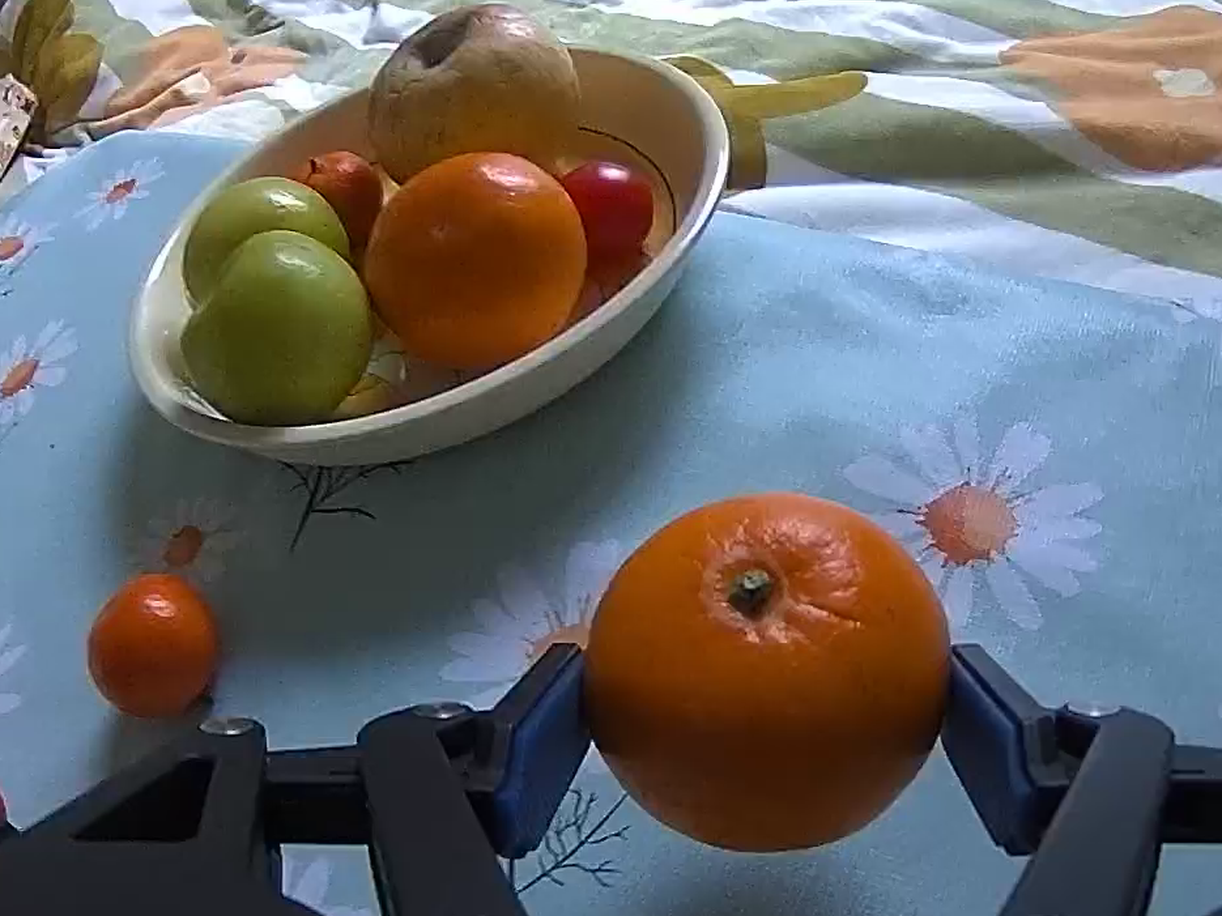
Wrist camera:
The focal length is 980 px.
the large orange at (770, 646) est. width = 4.7 centimetres
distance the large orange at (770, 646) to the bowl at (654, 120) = 23.7 centimetres
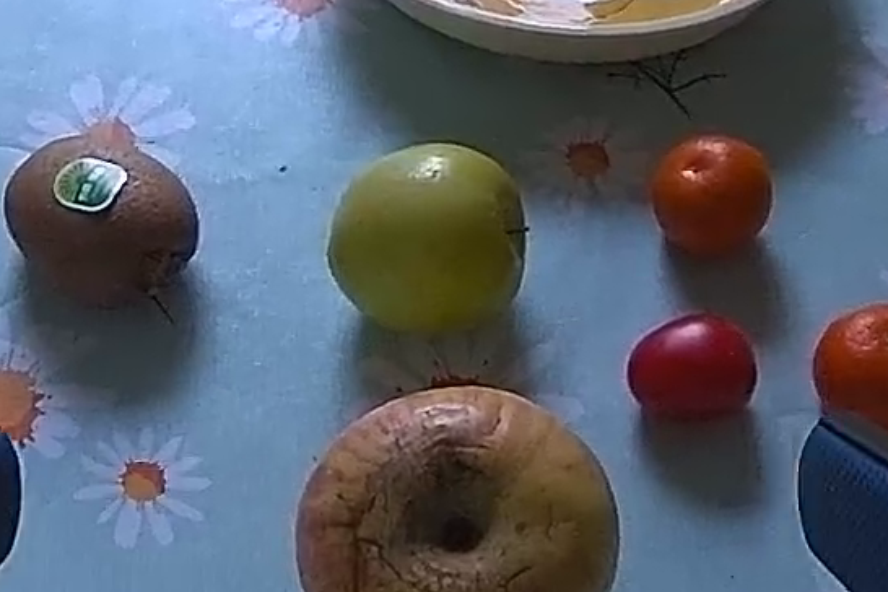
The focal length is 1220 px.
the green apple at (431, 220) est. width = 5.3 centimetres
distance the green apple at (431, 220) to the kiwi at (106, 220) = 9.3 centimetres
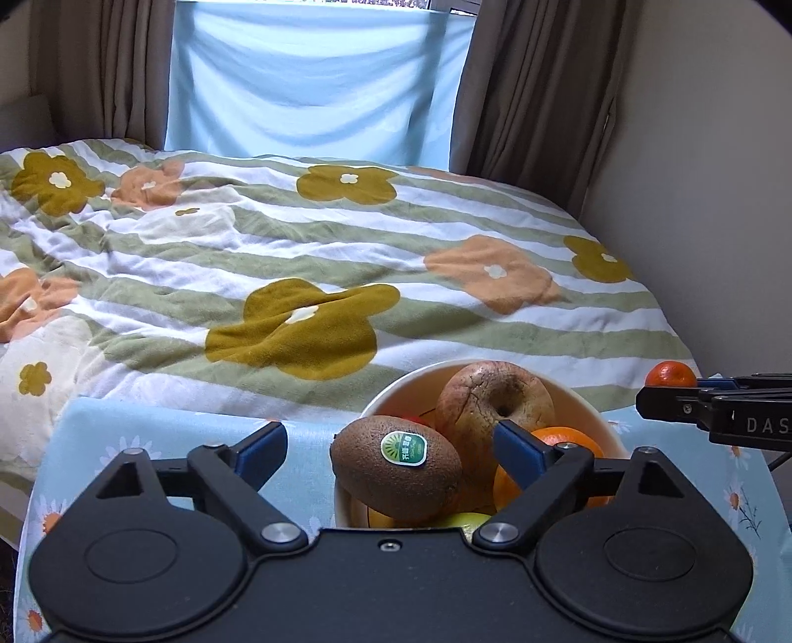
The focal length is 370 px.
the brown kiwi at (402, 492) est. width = 6.1 centimetres
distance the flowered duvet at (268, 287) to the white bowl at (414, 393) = 46.0 centimetres
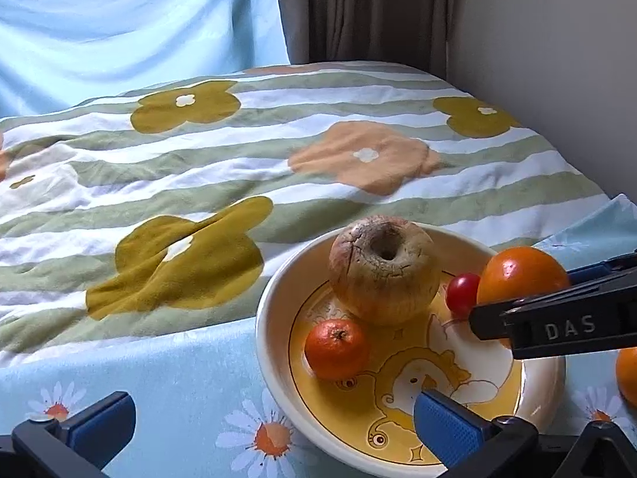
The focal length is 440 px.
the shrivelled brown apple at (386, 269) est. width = 7.0 centimetres
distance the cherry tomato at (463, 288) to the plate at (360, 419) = 11.6 centimetres
